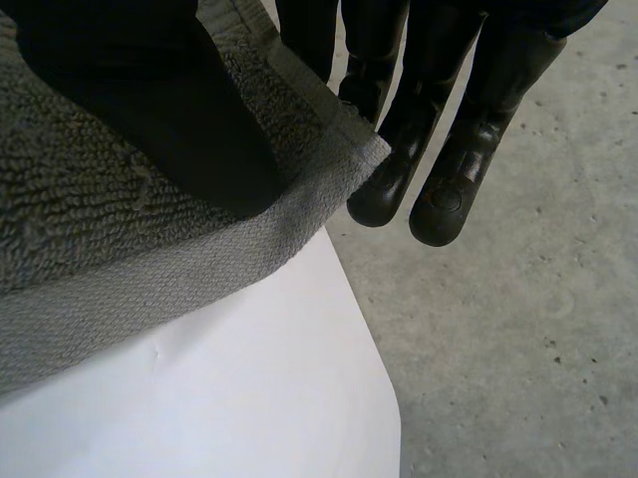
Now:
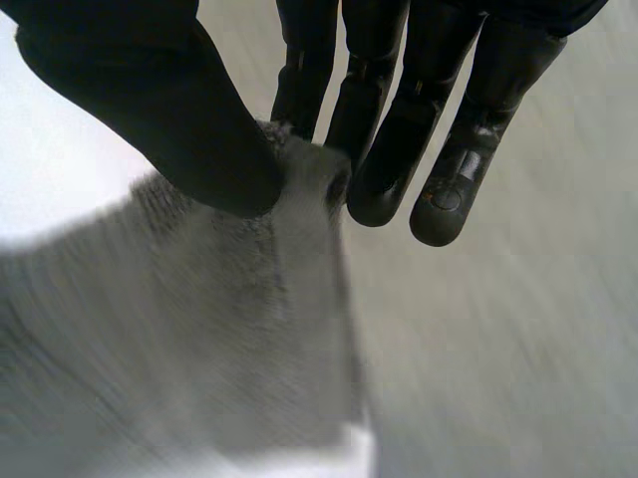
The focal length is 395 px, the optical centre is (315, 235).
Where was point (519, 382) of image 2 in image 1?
[584, 408]
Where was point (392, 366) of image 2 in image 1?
[438, 356]
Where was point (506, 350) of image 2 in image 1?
[580, 368]
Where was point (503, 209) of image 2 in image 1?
[631, 203]
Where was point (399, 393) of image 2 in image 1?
[437, 388]
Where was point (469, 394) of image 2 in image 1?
[518, 407]
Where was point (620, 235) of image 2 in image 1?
out of view
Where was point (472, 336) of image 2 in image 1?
[543, 343]
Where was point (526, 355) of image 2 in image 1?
[602, 379]
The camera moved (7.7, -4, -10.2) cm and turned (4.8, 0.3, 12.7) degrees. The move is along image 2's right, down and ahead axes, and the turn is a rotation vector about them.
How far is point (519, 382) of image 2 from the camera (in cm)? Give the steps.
Same point in image 1: (584, 408)
Lens distortion: small
Without the rotation = (584, 408) rotated by (-4.8, -0.3, -12.7) degrees = (626, 382)
Parallax in x = 626 - 519 = 107 px
Pixels from centre = 626 - 315 = 311 px
Depth = (focal length * move right - pixels from centre * move ahead) / parallax = (395 * 7.7 - 311 * (-10.2)) / 107 = (3041.5 - (-3172.2)) / 107 = 6213.7 / 107 = 58.1 cm
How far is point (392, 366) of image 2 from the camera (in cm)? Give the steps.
Same point in image 1: (438, 356)
Lens distortion: small
Without the rotation = (438, 356) rotated by (-4.8, -0.3, -12.7) degrees = (467, 362)
Parallax in x = 467 - 392 = 75 px
Pixels from centre = 467 - 315 = 152 px
Depth = (focal length * move right - pixels from centre * move ahead) / parallax = (395 * 7.7 - 152 * (-10.2)) / 75 = (3041.5 - (-1550.4)) / 75 = 4591.9 / 75 = 61.2 cm
